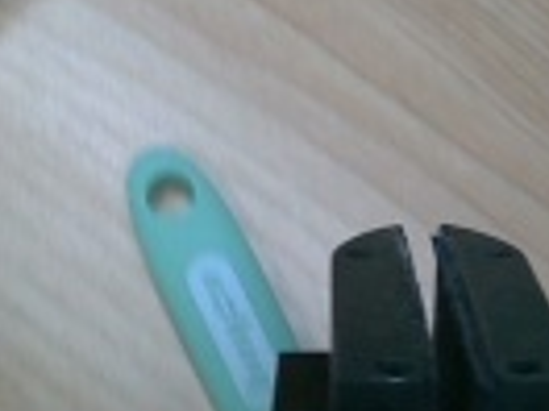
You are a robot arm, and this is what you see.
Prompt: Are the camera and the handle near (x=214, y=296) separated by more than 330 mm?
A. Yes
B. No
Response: B.

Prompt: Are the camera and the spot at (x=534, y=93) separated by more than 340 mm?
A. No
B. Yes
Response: A.

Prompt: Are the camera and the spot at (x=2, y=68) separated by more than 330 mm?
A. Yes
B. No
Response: B.

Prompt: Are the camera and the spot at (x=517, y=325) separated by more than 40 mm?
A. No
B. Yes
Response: B.

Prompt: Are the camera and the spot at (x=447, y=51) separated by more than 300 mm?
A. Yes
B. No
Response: B.

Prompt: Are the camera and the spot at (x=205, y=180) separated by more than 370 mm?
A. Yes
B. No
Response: B.

